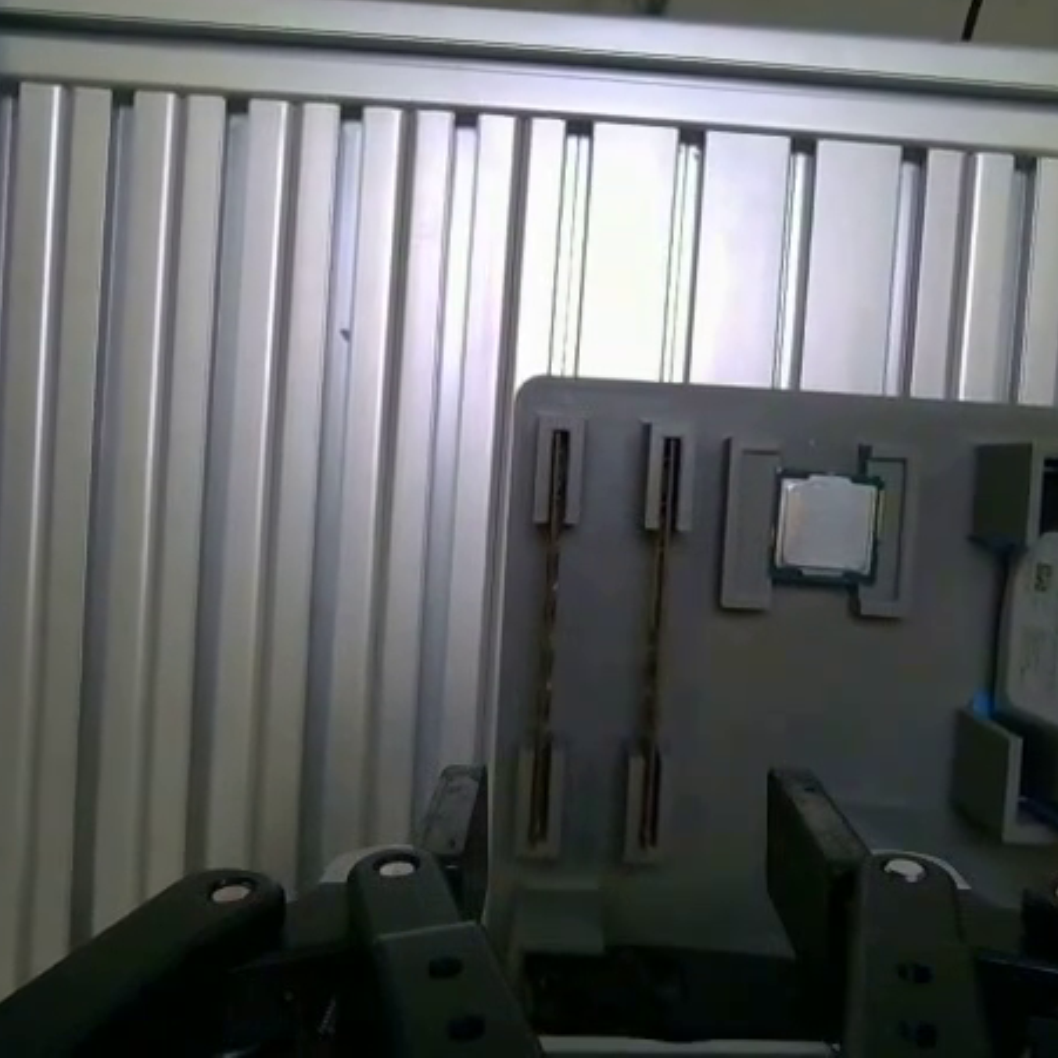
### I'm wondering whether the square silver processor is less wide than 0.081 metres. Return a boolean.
True

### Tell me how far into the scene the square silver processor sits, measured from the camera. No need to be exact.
About 0.31 metres

